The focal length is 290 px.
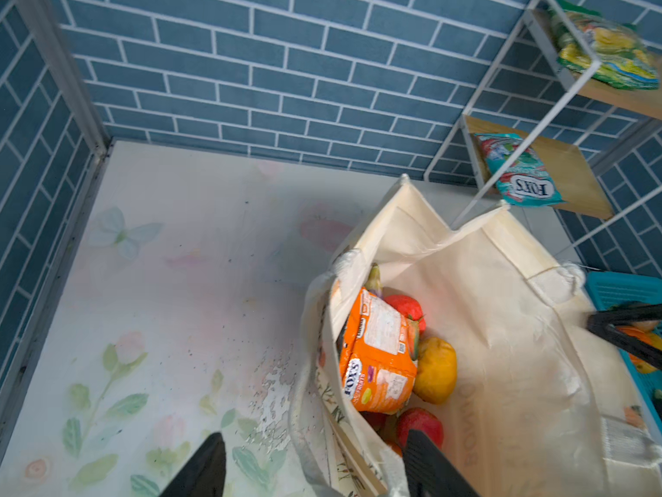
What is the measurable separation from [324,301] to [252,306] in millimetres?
297

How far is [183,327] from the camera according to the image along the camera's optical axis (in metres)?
0.45

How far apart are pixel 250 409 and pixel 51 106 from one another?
0.59 m

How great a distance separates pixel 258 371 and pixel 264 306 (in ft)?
0.34

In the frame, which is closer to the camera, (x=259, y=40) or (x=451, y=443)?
(x=451, y=443)

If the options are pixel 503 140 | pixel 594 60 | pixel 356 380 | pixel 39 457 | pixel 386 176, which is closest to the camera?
pixel 356 380

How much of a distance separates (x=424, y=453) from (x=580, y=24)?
22.82 inches

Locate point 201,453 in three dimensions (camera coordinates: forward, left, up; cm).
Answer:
(7.5, 3.7, -5.4)

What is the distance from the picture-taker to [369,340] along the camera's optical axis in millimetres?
322

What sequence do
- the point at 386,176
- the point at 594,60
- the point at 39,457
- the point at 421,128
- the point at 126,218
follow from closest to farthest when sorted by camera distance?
1. the point at 39,457
2. the point at 594,60
3. the point at 126,218
4. the point at 421,128
5. the point at 386,176

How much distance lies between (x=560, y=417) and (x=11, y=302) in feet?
2.35

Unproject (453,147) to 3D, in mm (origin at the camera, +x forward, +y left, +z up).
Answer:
(747, -293, 222)

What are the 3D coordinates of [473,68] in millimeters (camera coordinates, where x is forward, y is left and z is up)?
(604, -268, 317)

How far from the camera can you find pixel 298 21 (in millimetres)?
514

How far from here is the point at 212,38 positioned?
0.52 metres

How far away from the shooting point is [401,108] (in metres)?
0.66

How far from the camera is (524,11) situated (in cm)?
53.9

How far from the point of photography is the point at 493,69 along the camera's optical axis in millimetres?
605

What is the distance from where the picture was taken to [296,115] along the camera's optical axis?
2.107 feet

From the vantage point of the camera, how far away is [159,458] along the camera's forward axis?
1.161 ft

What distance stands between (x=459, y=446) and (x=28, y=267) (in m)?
0.68

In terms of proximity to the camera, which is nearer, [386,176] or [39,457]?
[39,457]

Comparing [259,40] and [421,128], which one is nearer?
[259,40]
